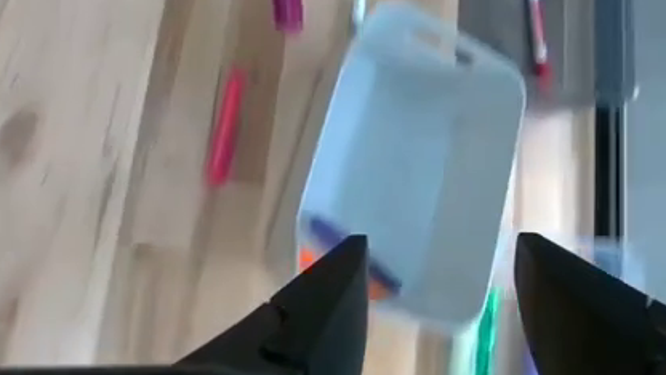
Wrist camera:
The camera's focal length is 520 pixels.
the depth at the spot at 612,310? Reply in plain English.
Maybe 6.7cm.
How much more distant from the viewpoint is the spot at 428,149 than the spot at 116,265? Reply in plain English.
Estimated 7.4cm.
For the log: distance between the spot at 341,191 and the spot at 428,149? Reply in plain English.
They're about 8.3cm apart.
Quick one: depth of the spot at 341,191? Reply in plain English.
It's roughly 39.7cm from the lens.
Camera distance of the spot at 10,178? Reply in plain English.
The spot at 10,178 sits about 33.7cm away.
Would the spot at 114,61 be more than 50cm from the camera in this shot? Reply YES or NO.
NO
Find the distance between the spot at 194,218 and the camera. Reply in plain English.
Estimated at 36.6cm.
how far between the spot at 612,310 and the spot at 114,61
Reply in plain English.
Approximately 36.1cm.
